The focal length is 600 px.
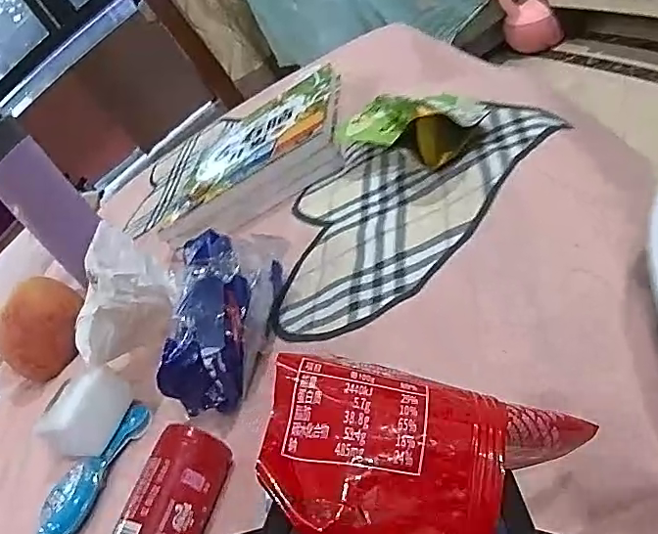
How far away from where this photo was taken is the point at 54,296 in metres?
0.486

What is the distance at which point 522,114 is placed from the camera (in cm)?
32.8

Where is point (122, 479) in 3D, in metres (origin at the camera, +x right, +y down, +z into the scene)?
(-0.116, 0.114, 0.305)

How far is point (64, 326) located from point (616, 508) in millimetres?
456

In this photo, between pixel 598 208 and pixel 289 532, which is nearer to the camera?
pixel 289 532

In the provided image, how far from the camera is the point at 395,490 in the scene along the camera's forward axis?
0.098 m

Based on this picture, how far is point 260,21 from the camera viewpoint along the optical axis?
219.5 centimetres

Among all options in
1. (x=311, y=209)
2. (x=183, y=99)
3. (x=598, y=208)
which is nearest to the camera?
(x=598, y=208)

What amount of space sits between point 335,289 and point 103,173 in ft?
12.329

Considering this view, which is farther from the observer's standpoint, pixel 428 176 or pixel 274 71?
pixel 274 71

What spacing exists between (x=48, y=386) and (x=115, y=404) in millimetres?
184

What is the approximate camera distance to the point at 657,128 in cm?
104.0

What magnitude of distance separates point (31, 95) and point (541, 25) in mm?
3181

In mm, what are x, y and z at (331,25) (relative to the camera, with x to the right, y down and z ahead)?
(-6, -733, 1732)

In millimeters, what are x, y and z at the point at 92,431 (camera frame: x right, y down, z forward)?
(-137, 91, 318)

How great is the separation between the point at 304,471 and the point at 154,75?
385.1 cm

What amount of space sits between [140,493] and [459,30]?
62.19 inches

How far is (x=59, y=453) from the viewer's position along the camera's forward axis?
36.3 centimetres

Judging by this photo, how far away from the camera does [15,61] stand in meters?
3.346

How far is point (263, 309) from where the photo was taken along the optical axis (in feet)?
1.020

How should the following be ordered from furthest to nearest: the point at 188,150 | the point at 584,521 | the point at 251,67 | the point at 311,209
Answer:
the point at 251,67 > the point at 188,150 > the point at 311,209 > the point at 584,521

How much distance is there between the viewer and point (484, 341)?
22.3cm
